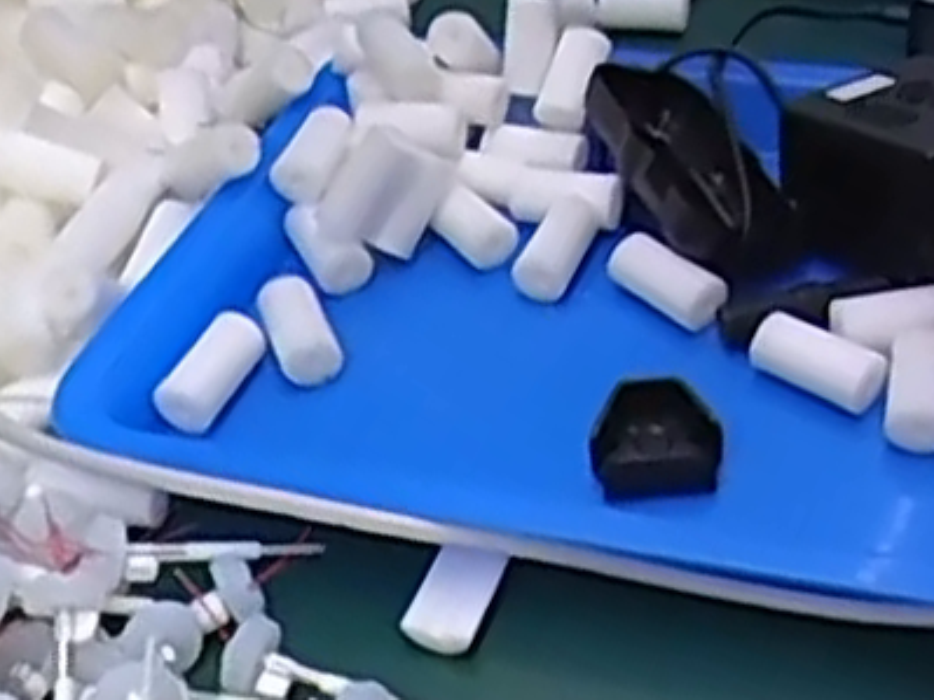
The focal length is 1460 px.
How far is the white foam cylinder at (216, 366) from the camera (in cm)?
48.3
